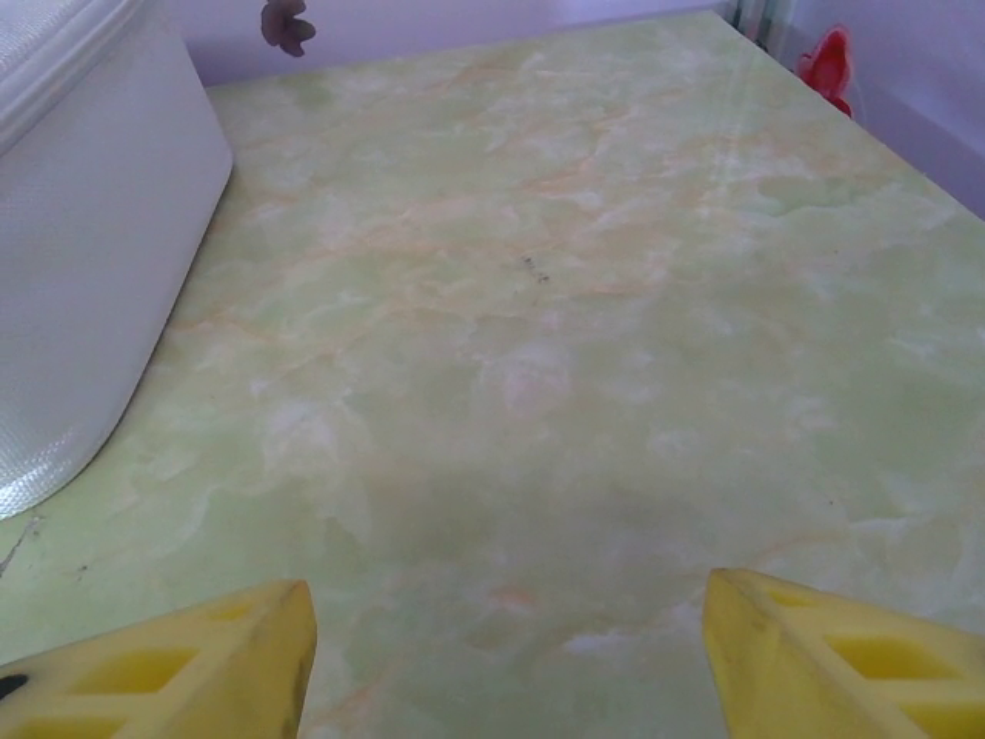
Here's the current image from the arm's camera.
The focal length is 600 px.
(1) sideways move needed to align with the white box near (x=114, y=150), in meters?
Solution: 0.129 m left
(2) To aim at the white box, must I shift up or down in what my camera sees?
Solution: up
